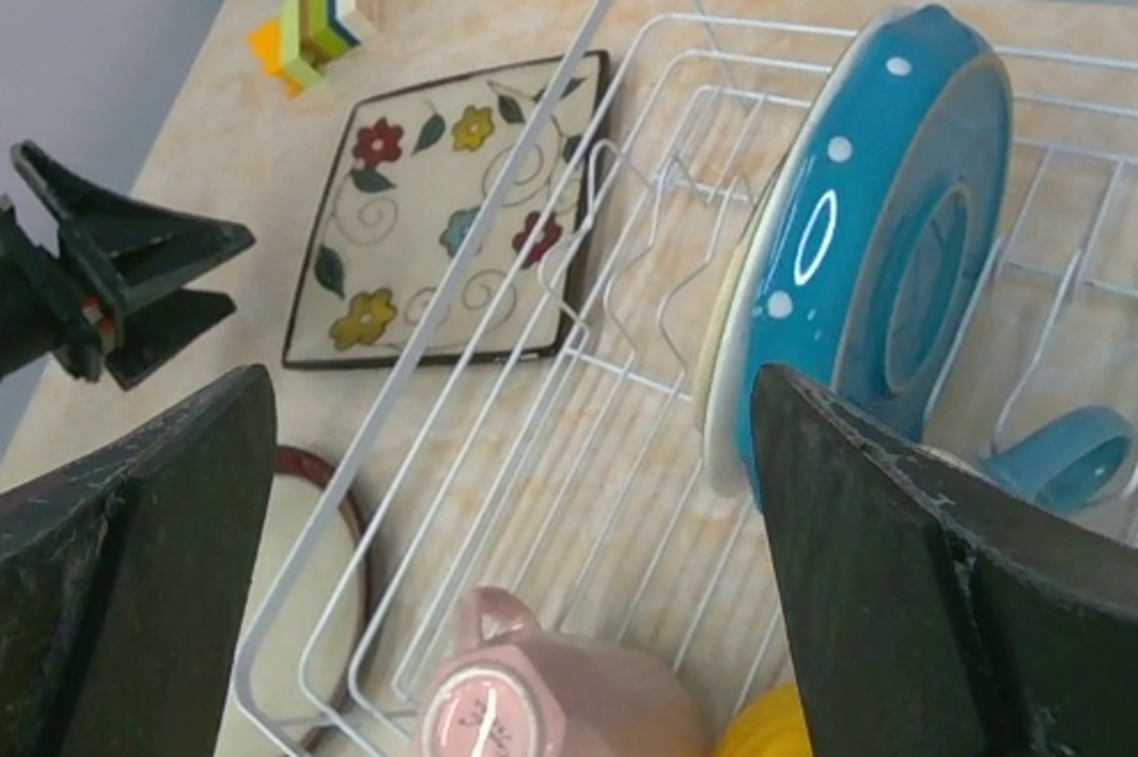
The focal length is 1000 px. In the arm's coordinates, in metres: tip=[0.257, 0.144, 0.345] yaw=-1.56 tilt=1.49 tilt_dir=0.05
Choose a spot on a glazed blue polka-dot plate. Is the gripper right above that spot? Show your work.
Glazed blue polka-dot plate: pixel (879, 212)
Spot straight below the gripper: (935, 723)
Gap right in the picture ≈ 0.044 m (measured parallel to the ground, though from here the point appears left of the landing spot)
Gap up in the picture ≈ 0.106 m
Picture right, in the arm's axes = (cos(yaw), sin(yaw)) = (cos(-1.56), sin(-1.56)) = (0.011, -1.000)
Picture up, in the arm's axes = (-sin(yaw), cos(yaw)) = (1.000, 0.011)
Move = gap right × picture right + gap up × picture up = 0.044 × (0.011, -1.000) + 0.106 × (1.000, 0.011) = (0.106, -0.043) m
New position = tip + move = (0.257, 0.144) + (0.106, -0.043) = (0.363, 0.101) m
Distance to move = √(0.106² + (-0.043)²) = 0.114 m
Lined up (within 0.02 m)? 0.114 ≥ 0.02, so no
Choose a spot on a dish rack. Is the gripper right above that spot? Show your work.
Dish rack: pixel (521, 464)
Spot straight below the gripper: (935, 723)
Gap right in the picture ≈ -0.183 m
Gap up in the picture ≈ 0.144 m
Picture right, in the arm's axes = (cos(yaw), sin(yaw)) = (cos(-1.56), sin(-1.56)) = (0.011, -1.000)
Picture up, in the arm's axes = (-sin(yaw), cos(yaw)) = (1.000, 0.011)
Move = gap right × picture right + gap up × picture up = -0.183 × (0.011, -1.000) + 0.144 × (1.000, 0.011) = (0.142, 0.185) m
New position = tip + move = (0.257, 0.144) + (0.142, 0.185) = (0.399, 0.329) m
Distance to move = √(0.142² + 0.185²) = 0.233 m
Lined up (within 0.02 m)? 0.233 ≥ 0.02, so no
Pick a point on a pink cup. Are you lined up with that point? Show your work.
Pink cup: pixel (563, 712)
Spot straight below the gripper: (935, 723)
Gap right in the picture ≈ -0.098 m
Gap up in the picture ≈ -0.007 m
Picture right, in the arm's axes = (cos(yaw), sin(yaw)) = (cos(-1.56), sin(-1.56)) = (0.011, -1.000)
Picture up, in the arm's axes = (-sin(yaw), cos(yaw)) = (1.000, 0.011)
Move = gap right × picture right + gap up × picture up = -0.098 × (0.011, -1.000) + (-0.007) × (1.000, 0.011) = (-0.008, 0.098) m
New position = tip + move = (0.257, 0.144) + (-0.008, 0.098) = (0.249, 0.242) m
Distance to move = √((-0.008)² + 0.098²) = 0.098 m
Lined up (within 0.02 m)? 0.098 ≥ 0.02, so no
